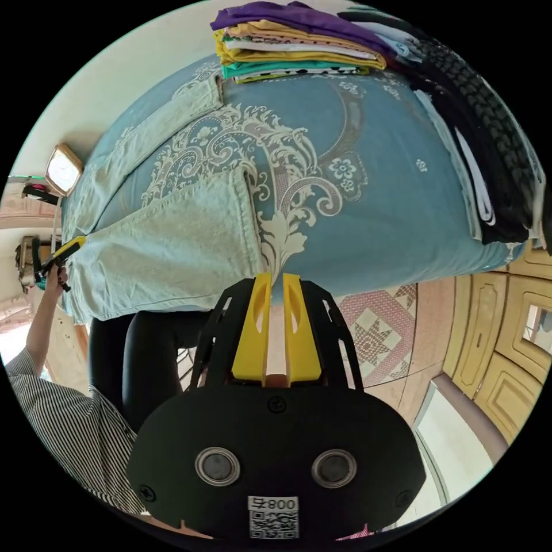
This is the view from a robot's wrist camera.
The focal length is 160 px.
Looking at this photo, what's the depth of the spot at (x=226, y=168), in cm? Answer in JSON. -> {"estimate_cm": 20.6}
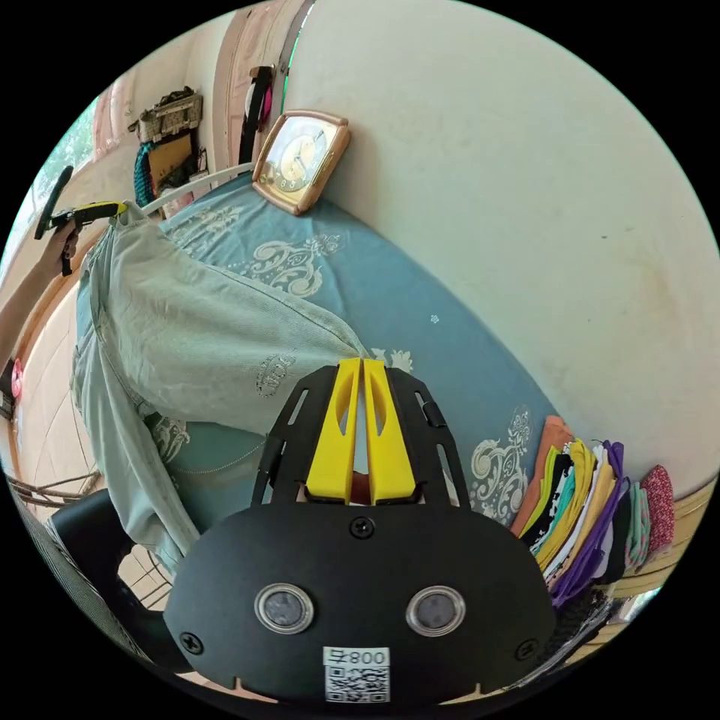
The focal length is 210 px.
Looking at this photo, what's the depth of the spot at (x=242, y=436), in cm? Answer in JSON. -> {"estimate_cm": 29.1}
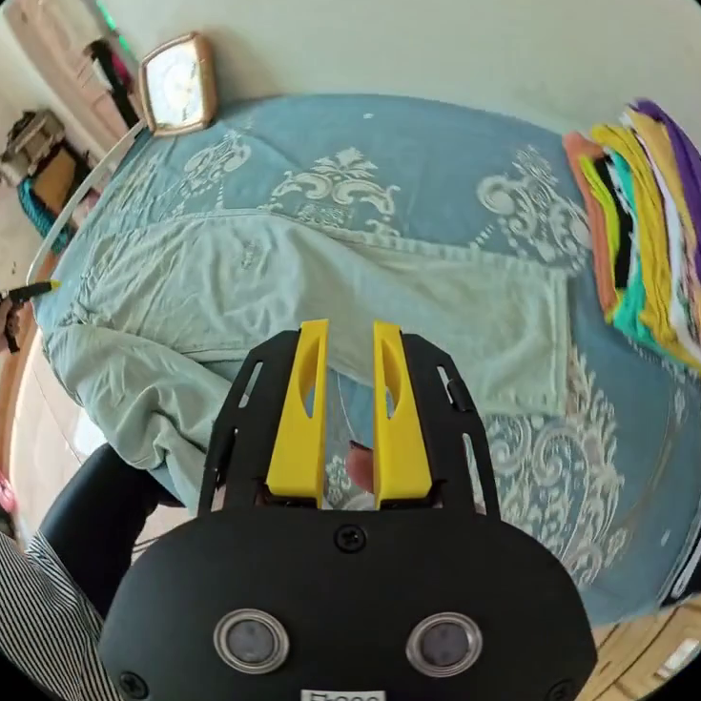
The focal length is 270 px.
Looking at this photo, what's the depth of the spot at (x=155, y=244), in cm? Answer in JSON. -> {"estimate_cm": 43.1}
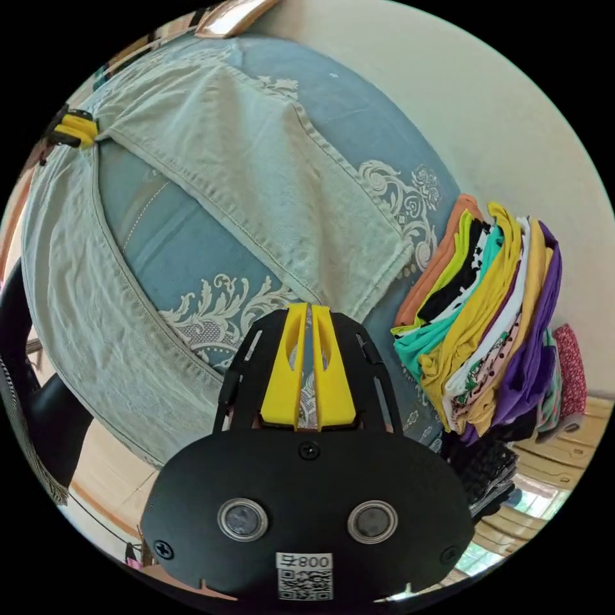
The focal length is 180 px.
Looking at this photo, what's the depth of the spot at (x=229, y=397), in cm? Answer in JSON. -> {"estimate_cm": 6.4}
